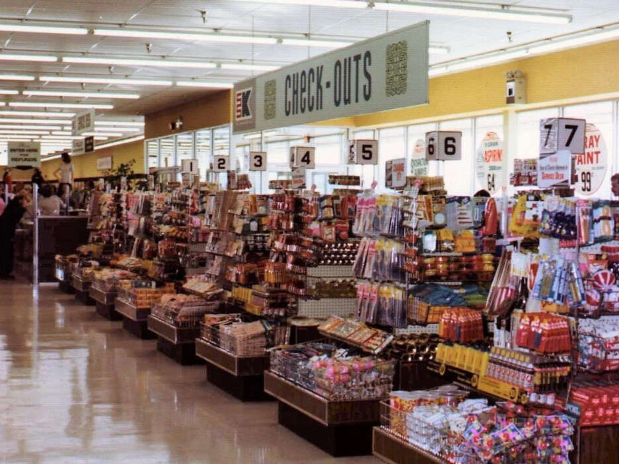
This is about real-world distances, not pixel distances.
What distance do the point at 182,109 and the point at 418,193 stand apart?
16.5m

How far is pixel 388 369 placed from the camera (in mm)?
5833

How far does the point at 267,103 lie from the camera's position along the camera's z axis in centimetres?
759

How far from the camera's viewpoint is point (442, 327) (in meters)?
5.26

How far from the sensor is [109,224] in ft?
49.1

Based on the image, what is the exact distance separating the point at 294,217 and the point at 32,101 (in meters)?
14.2

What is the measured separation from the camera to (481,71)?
15202mm

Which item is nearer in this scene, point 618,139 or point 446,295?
point 446,295

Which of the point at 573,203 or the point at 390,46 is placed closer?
the point at 573,203

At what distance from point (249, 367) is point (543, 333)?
351 cm

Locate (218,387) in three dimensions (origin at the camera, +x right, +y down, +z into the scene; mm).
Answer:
(-787, 1340, 8006)

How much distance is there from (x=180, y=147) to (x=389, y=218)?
17.6 metres

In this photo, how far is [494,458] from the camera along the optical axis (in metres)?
4.24

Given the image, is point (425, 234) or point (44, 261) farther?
point (44, 261)

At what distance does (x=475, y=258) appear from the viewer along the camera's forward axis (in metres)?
5.99

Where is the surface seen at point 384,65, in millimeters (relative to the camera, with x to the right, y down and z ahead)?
(460, -1025, 5716)

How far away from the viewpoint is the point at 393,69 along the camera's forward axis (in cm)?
561

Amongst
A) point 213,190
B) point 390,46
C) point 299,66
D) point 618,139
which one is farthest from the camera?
point 618,139

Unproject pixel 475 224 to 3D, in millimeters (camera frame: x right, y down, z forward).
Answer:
(1068, -47, 5956)

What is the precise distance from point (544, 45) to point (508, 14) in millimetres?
2528

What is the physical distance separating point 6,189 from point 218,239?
14.2 meters

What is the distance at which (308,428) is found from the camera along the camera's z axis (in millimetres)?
6238

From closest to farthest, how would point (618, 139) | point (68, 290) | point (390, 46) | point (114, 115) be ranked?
1. point (390, 46)
2. point (618, 139)
3. point (68, 290)
4. point (114, 115)
